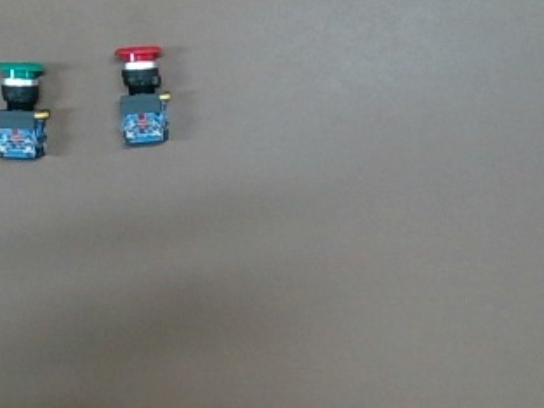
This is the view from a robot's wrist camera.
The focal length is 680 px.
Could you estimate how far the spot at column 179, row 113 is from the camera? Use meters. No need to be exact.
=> Roughly 0.56 meters from the viewpoint.
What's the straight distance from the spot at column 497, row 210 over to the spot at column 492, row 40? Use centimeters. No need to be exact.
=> About 14 centimeters.
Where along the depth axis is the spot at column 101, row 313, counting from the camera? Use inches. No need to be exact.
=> Somewhere near 23 inches.
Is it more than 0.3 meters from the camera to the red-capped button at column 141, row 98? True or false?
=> True
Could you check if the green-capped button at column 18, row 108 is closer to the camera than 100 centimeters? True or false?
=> True
